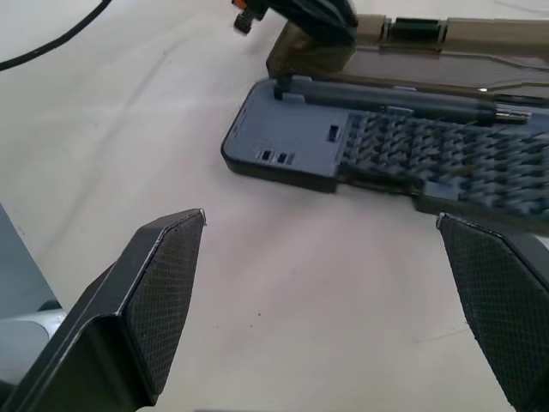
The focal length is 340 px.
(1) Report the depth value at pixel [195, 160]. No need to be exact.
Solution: ~0.24 m.
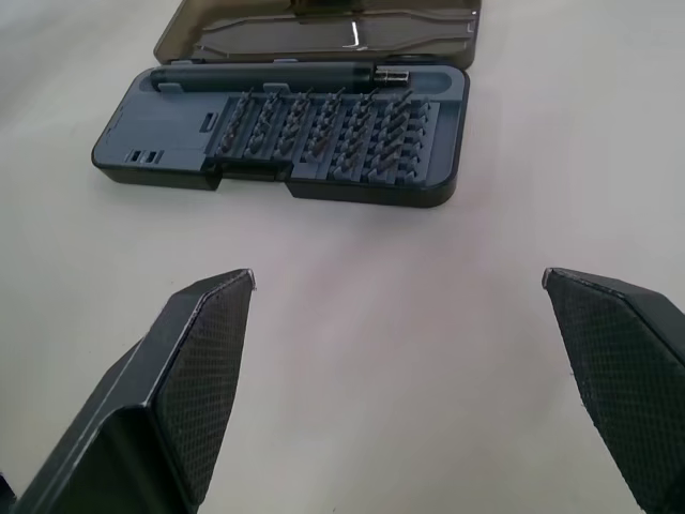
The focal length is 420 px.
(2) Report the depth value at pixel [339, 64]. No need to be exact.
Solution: ~0.22 m.
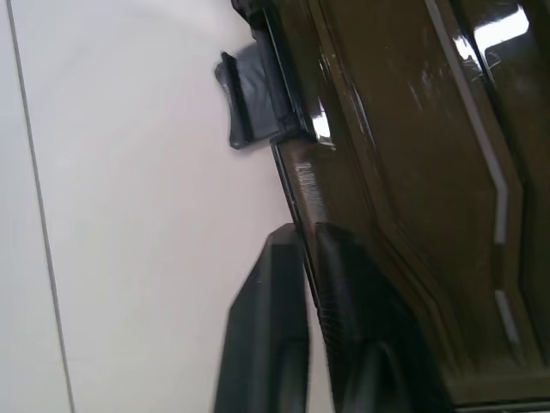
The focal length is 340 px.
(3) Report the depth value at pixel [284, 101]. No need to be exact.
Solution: ~0.10 m.
